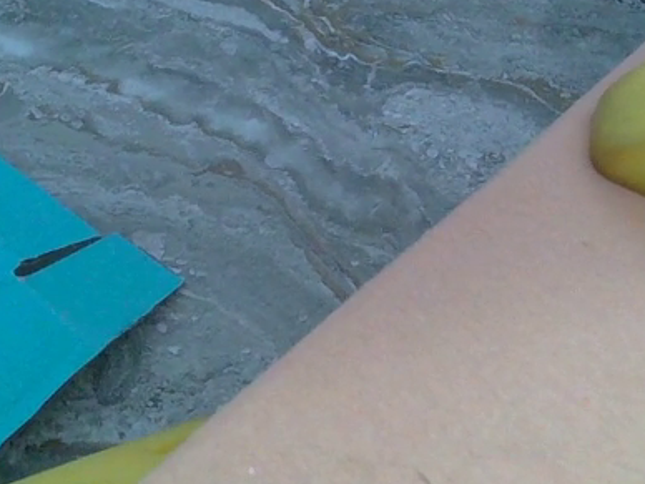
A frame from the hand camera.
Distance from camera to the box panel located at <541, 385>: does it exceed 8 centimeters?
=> No
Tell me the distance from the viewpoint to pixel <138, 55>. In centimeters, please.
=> Roughly 22.2 centimeters
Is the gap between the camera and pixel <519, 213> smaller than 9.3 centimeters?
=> Yes
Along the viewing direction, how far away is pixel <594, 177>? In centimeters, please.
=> Roughly 6.8 centimeters
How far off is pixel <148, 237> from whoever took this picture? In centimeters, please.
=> Roughly 18.0 centimeters
